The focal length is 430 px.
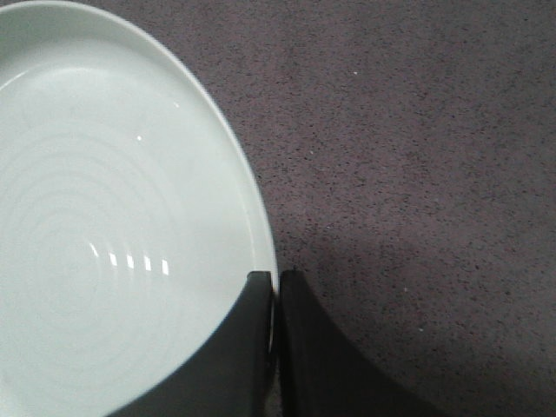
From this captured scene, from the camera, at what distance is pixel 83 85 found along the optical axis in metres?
0.170

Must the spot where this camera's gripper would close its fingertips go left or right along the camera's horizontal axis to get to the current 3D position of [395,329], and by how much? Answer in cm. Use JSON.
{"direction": "right", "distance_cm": 9.1}

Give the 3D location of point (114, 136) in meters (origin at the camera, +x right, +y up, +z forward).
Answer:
(-0.062, 0.021, 0.166)

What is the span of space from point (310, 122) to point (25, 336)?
33.7 cm

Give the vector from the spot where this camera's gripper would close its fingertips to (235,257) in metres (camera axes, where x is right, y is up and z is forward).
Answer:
(-0.015, 0.006, 0.036)

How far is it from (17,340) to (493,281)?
32.1cm

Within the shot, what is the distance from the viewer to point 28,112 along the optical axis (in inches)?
6.83

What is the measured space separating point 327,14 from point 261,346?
1.742ft

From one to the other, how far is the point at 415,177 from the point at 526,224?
0.319 ft

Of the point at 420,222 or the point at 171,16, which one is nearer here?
the point at 420,222

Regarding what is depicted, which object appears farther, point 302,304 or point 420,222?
point 420,222

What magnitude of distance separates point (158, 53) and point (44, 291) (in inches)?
3.98

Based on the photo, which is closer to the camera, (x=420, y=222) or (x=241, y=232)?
(x=241, y=232)

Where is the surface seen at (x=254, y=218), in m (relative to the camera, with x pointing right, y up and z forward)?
(-0.008, -0.010, 0.153)

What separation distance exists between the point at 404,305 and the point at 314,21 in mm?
365

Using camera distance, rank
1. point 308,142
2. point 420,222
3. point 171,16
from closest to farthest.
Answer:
point 420,222 → point 308,142 → point 171,16

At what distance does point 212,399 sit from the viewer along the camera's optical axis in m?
0.061

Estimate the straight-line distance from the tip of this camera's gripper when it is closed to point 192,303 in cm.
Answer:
4.9

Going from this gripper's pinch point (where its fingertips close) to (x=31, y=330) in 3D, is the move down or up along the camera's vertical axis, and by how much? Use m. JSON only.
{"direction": "down", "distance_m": 0.024}

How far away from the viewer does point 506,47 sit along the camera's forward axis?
1.554ft

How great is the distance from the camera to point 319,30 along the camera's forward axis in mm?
527

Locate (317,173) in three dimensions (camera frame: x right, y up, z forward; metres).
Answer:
(0.039, 0.017, 0.413)

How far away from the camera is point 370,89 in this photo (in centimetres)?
46.7

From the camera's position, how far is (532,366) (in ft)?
1.000

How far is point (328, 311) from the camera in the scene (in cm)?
34.2

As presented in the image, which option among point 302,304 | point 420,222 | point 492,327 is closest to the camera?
point 302,304

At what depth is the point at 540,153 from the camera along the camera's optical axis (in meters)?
0.399
